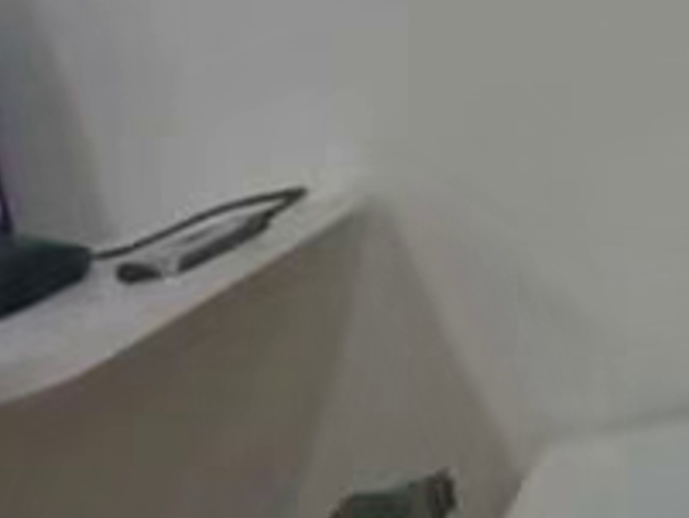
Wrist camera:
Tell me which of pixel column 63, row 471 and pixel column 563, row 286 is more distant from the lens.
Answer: pixel column 63, row 471
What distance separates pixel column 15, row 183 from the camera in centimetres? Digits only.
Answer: 90.3
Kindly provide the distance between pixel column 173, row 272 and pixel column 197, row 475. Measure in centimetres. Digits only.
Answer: 36.3
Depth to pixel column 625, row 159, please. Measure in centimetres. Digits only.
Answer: 72.0
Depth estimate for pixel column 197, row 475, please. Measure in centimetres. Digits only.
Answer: 90.8
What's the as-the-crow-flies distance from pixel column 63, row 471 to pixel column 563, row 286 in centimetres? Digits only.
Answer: 42.8
